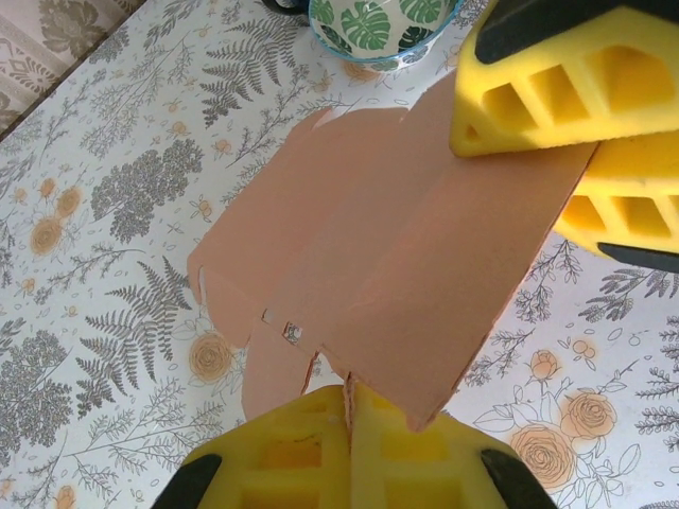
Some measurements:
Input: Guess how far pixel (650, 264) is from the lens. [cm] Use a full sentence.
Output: Pixel (650, 264) appears at a camera distance of 8.1 centimetres.
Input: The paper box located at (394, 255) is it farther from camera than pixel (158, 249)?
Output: no
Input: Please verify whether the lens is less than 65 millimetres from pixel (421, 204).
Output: no
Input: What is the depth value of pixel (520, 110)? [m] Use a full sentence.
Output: Pixel (520, 110) lies at roughly 0.076 metres from the camera.
